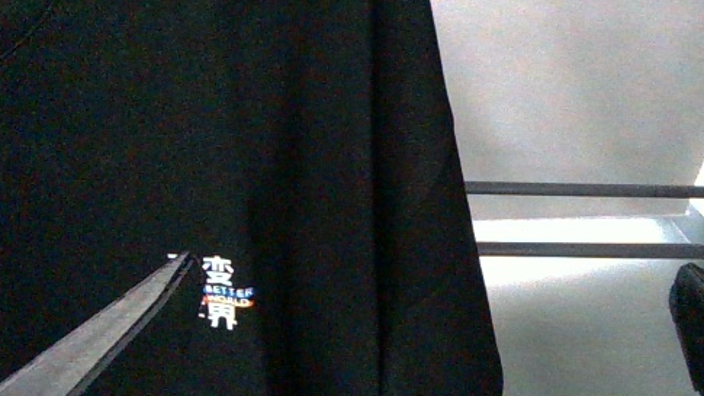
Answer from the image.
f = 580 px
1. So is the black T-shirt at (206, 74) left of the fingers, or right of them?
left
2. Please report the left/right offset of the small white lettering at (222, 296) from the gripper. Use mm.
88mm to the left
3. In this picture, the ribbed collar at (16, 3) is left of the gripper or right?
left
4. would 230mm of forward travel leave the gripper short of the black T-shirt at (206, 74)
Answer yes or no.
no
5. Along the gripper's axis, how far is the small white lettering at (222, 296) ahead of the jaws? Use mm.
141mm
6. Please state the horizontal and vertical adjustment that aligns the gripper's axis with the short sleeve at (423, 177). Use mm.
14mm to the right, 91mm down
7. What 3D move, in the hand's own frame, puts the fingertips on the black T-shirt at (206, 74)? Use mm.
85mm to the left, 23mm down, 160mm forward
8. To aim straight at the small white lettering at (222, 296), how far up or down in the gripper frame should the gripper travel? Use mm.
134mm down
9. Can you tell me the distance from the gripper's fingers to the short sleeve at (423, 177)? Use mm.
207mm
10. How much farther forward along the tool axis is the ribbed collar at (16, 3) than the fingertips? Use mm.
147mm
